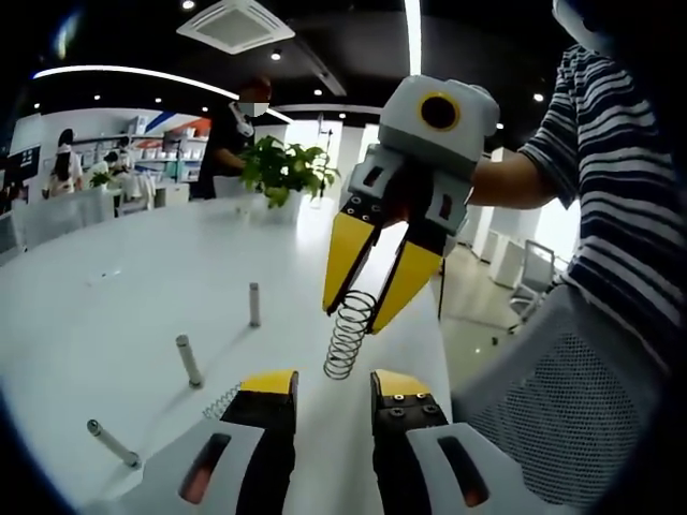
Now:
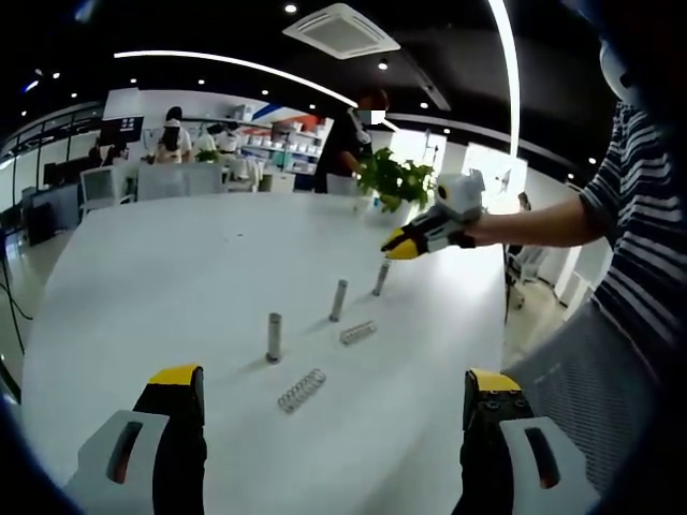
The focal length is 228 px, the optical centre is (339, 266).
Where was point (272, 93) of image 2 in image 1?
[165, 100]
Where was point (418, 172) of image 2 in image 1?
[305, 156]
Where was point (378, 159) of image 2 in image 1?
[260, 150]
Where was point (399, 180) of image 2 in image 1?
[285, 169]
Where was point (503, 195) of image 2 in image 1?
hidden
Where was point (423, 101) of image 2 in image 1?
[317, 88]
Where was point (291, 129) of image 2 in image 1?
[183, 136]
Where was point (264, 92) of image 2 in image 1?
[158, 100]
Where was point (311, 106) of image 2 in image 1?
[204, 109]
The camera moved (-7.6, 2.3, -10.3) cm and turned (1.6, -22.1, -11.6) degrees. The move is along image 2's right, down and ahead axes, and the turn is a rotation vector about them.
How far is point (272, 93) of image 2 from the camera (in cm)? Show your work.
Match in image 1: (165, 100)
Lens distortion: too large to triangulate
Depth ≈ 391.5 cm
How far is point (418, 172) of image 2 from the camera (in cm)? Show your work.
Match in image 1: (305, 156)
Lens distortion: too large to triangulate
Depth ≈ 81.9 cm
